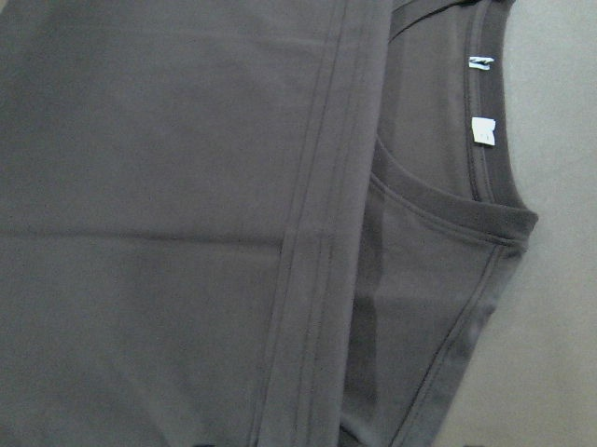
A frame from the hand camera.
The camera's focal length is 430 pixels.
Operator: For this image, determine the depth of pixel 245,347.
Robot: The depth is 8.5 in.
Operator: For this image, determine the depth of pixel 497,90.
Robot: The depth is 10.7 in.
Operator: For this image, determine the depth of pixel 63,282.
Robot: The depth is 9.3 in.
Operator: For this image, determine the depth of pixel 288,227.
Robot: The depth is 9.5 in.
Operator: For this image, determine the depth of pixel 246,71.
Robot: The depth is 11.5 in.
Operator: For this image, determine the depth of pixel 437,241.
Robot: The depth is 9.2 in.
